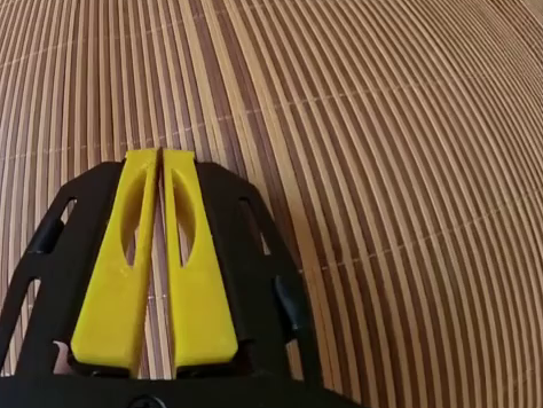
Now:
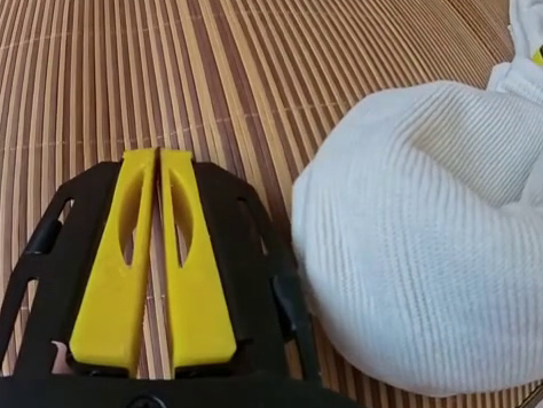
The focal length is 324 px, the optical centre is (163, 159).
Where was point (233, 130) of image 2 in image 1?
[234, 127]
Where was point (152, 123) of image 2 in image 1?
[155, 124]
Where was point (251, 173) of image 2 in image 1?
[253, 171]
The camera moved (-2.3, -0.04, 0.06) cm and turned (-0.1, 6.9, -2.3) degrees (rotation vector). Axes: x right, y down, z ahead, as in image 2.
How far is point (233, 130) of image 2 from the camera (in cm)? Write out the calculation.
Same point in image 1: (234, 127)
Lens distortion: small
Without the rotation = (234, 127) rotated by (0.1, -6.9, 2.3) degrees = (195, 129)
Disparity in x = 195 - 233 = -38 px
Pixels from centre = 195 - 163 = 32 px
Depth = (focal length × move right - pixels from centre × move ahead) / disparity = (324 × (-2.3) - 32 × 0.06) / (-38) = (-745.2 - 1.92) / (-38) = -747.12 / (-38) = 19.7 cm
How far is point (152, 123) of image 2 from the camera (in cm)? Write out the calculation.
Same point in image 1: (155, 124)
Lens distortion: small
Without the rotation = (155, 124) rotated by (0.1, -6.9, 2.3) degrees = (117, 122)
Disparity in x = 117 - 152 = -35 px
Pixels from centre = 117 - 163 = -46 px
Depth = (focal length × move right - pixels from centre × move ahead) / disparity = (324 × (-2.3) - (-46) × 0.06) / (-35) = (-745.2 - (-2.76)) / (-35) = -742.44 / (-35) = 21.2 cm
